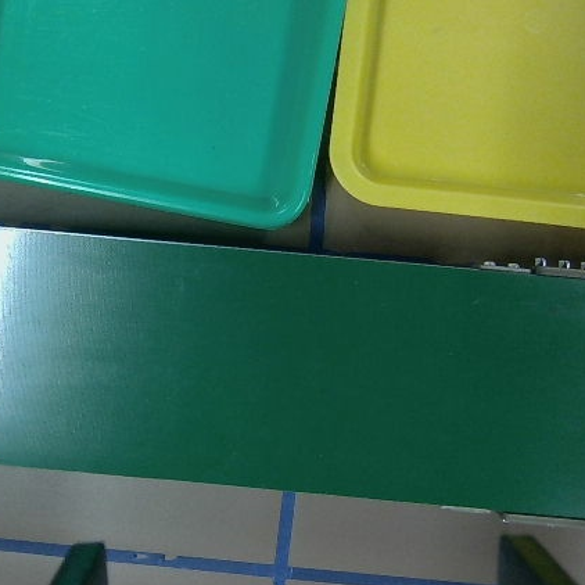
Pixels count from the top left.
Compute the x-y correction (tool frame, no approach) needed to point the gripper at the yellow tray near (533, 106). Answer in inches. I'd say 7.1 inches right and 6.8 inches up.
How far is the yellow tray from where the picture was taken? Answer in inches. Depth: 17.3 inches.
